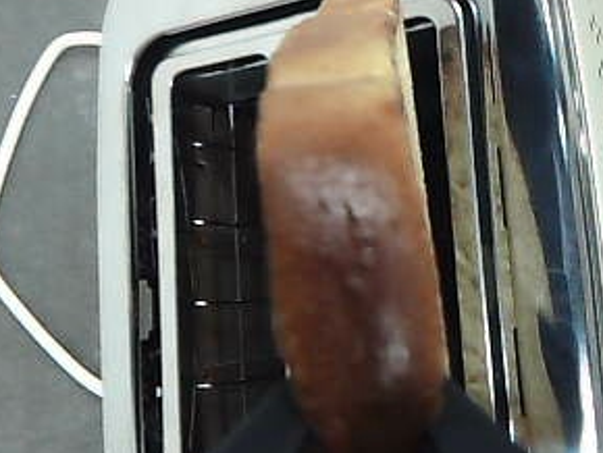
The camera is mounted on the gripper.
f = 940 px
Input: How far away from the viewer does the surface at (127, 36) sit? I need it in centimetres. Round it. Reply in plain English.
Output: Along the camera's viewing axis, the surface at (127, 36) is 29 cm out.
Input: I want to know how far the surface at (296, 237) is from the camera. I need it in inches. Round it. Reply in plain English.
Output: The camera sees the surface at (296, 237) at a depth of 4 in.
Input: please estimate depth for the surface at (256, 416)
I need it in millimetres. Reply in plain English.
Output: The range from the camera to the surface at (256, 416) is 108 mm.
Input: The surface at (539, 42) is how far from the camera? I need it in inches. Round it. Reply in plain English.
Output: The z-distance from the camera to the surface at (539, 42) is 9 in.
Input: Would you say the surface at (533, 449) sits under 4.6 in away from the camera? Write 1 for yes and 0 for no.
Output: 0
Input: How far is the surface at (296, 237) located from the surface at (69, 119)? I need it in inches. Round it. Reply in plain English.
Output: The direct distance between the surface at (296, 237) and the surface at (69, 119) works out to 19 in.
